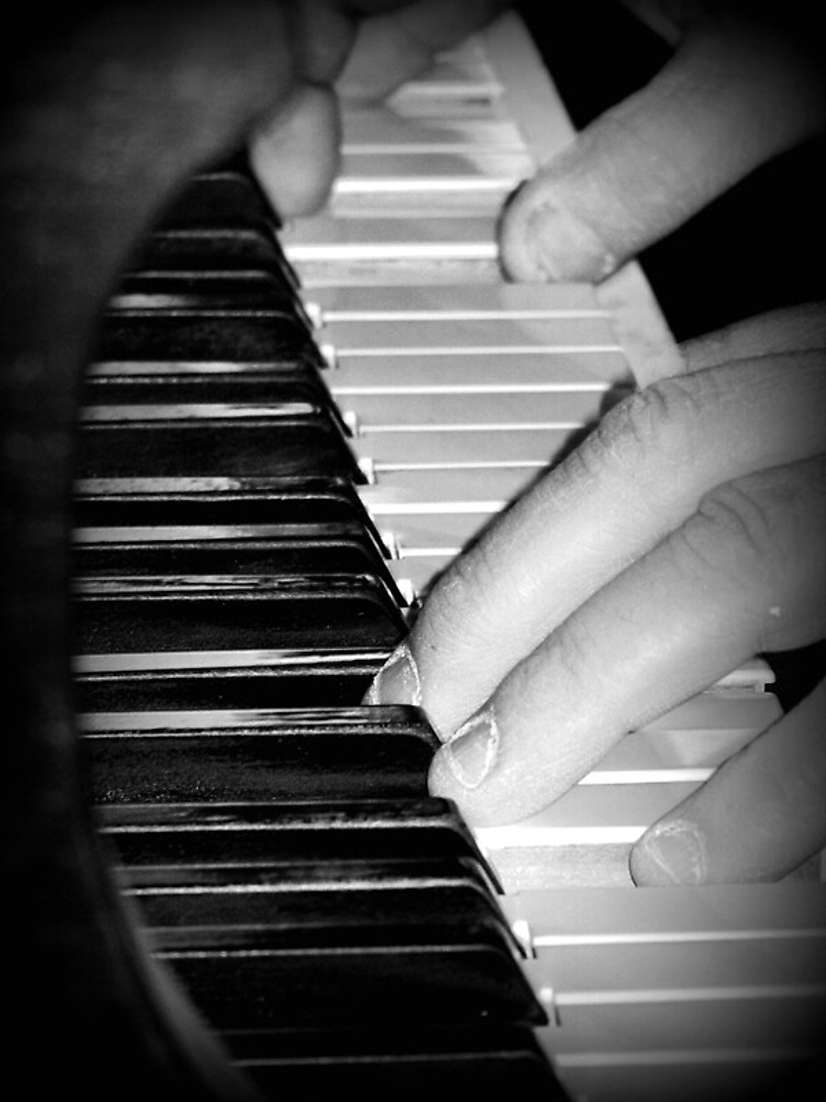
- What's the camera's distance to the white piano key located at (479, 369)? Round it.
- 12 inches
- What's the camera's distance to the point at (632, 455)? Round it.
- 10 inches
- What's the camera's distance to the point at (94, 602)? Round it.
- 10 inches
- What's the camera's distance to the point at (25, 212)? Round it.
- 7 inches
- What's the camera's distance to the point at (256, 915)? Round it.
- 9 inches
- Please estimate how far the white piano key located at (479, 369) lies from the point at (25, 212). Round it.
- 6 inches
